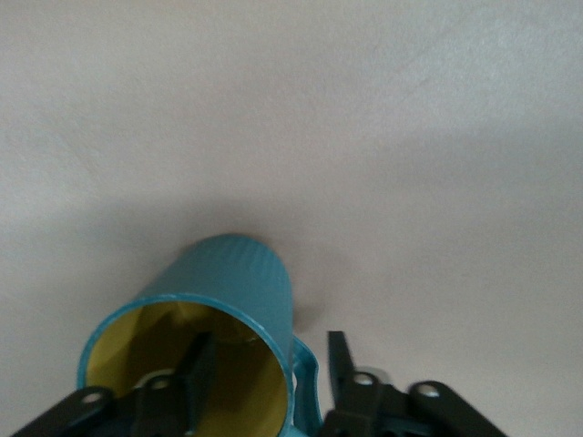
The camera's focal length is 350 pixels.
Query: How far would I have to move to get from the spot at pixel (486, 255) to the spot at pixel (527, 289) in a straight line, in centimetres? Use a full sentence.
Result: Measured in 3D, the distance from the spot at pixel (486, 255) to the spot at pixel (527, 289) is 4 cm.
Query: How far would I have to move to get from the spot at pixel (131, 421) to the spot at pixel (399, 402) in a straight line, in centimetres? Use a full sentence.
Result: Measured in 3D, the distance from the spot at pixel (131, 421) to the spot at pixel (399, 402) is 8 cm.
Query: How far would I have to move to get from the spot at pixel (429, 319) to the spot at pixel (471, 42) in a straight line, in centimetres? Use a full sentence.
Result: Measured in 3D, the distance from the spot at pixel (429, 319) to the spot at pixel (471, 42) is 17 cm.
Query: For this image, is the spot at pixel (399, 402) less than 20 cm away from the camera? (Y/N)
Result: Y
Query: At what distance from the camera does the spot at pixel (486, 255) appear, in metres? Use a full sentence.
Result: The estimated depth of the spot at pixel (486, 255) from the camera is 0.22 m.
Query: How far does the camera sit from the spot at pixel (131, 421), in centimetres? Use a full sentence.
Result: From the lens, the spot at pixel (131, 421) is about 10 cm away.
